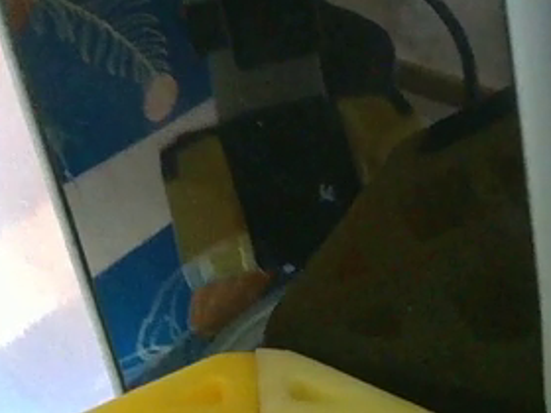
Of the spot at pixel 418,179 and the spot at pixel 156,246, the one with the larger depth is the spot at pixel 156,246.
The spot at pixel 241,185 is at a depth of 90 mm.
The camera sees the spot at pixel 119,93 at a depth of 93 mm.
From where the picture was taken, the spot at pixel 372,244 is about 80 mm away.
